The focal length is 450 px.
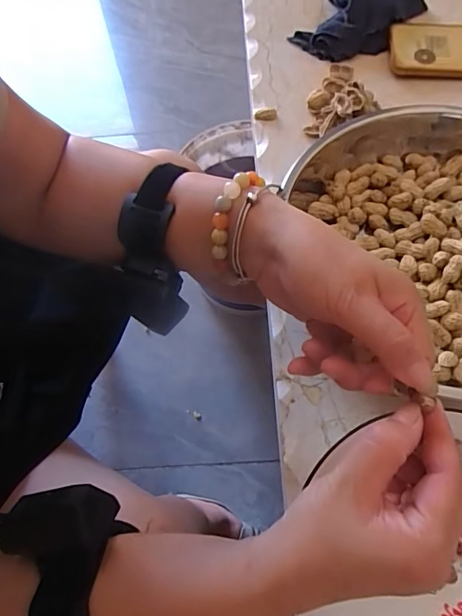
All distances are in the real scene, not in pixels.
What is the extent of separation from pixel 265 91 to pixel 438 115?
0.628ft

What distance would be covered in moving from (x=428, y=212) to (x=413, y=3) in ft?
1.098

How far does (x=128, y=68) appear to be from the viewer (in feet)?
4.449

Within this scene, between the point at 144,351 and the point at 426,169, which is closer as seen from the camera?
the point at 426,169

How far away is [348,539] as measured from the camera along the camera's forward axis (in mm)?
209

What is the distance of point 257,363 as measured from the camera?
870 millimetres

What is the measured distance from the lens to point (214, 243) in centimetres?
28.5

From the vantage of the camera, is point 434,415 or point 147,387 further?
point 147,387

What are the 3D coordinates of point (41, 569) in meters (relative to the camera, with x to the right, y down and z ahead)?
(-0.110, 0.151, 0.256)

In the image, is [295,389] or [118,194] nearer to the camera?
[118,194]

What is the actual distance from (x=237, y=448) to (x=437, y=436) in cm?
61.6

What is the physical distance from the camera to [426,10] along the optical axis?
57.6cm

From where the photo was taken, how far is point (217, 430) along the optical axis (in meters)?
0.828

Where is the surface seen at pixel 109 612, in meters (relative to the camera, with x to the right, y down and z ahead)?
(-0.065, 0.161, 0.235)

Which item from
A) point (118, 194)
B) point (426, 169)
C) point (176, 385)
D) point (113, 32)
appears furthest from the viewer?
point (113, 32)

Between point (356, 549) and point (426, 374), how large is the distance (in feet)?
0.297

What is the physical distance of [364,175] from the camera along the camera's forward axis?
0.440 m

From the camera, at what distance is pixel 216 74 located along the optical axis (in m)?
1.276

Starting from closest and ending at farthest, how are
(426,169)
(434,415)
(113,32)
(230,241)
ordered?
(434,415)
(230,241)
(426,169)
(113,32)

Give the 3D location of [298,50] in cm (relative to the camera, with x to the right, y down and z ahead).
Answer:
(8.0, -30.8, 55.6)

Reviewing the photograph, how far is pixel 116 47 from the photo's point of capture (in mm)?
1390

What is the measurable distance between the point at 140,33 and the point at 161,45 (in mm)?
94

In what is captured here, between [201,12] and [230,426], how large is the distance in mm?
1277
